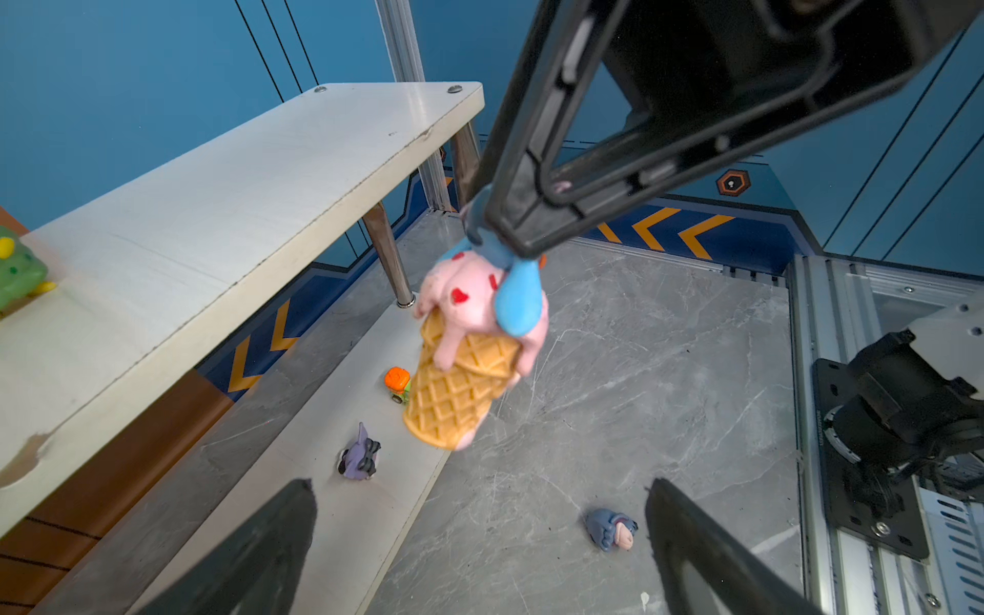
(1) If the image gets a direction arrow showing which way the purple horned toy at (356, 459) must move to reach the gripper, does it point right or left? Return JSON.
Solution: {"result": "right"}
(2) Is `depth(the purple horned toy) - depth(the waffle cone)` negative or positive? Return JSON.
Solution: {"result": "positive"}
